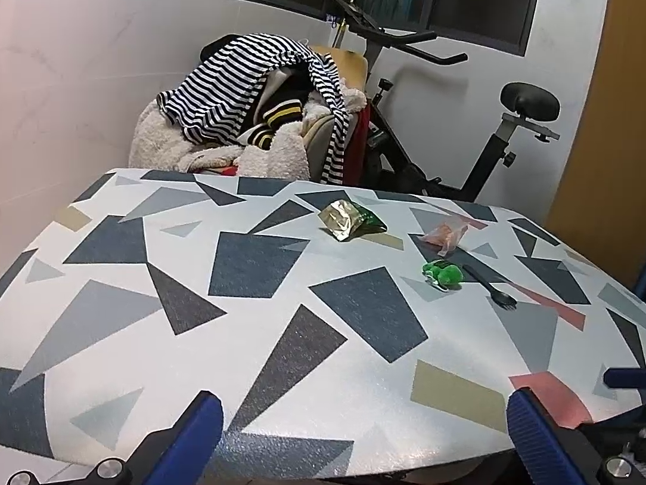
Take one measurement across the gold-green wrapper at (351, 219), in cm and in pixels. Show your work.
Real size ≈ 5.6 cm
Opposite edges: (347, 199), (356, 237)
Size in pixels = √((356 − 347)² + (237 − 199)²) = 39 px
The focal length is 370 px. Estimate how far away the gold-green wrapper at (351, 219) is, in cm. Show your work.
Distance from the camera = focal length × real size ÷ size in pixels = 370 × 5.6 ÷ 39 = 53.1 cm
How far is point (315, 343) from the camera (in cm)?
30.7
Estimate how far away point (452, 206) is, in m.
0.743
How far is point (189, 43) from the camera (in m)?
0.913
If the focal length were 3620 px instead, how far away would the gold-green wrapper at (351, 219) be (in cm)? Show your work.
Distance from the camera = focal length × real size ÷ size in pixels = 3620 × 5.6 ÷ 39 = 519.8 cm
